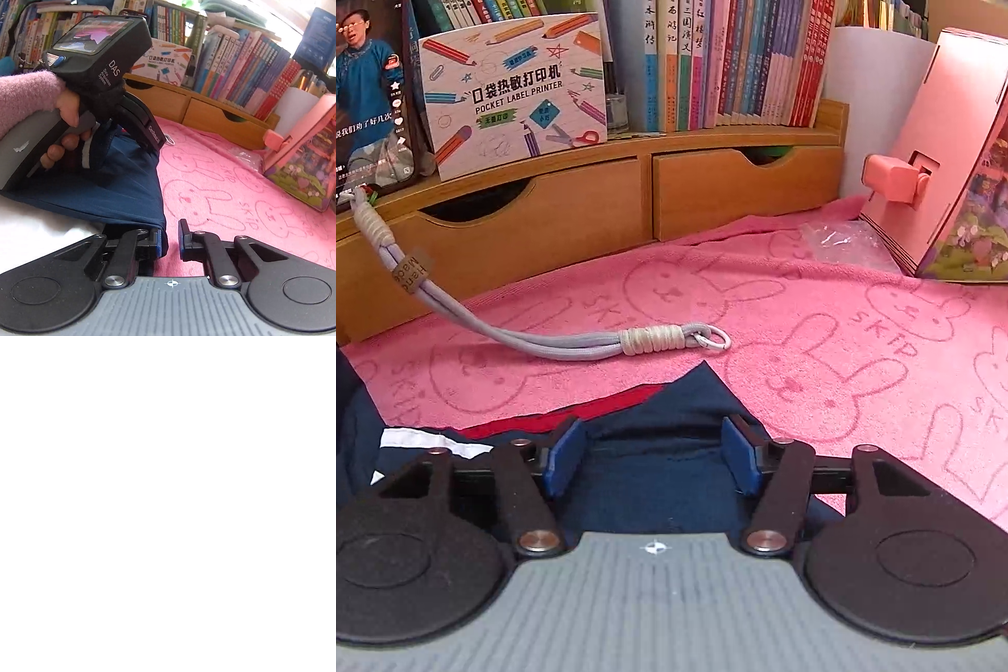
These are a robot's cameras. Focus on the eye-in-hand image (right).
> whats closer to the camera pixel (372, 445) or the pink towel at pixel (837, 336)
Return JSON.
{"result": "pixel (372, 445)"}
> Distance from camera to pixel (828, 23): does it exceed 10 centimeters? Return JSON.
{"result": true}
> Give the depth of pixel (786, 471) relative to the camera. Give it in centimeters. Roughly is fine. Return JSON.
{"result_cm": 9}
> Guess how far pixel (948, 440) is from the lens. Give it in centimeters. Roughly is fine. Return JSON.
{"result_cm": 16}
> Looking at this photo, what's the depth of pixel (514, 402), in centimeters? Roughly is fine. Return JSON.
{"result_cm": 18}
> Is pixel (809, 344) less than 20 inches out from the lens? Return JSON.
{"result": true}
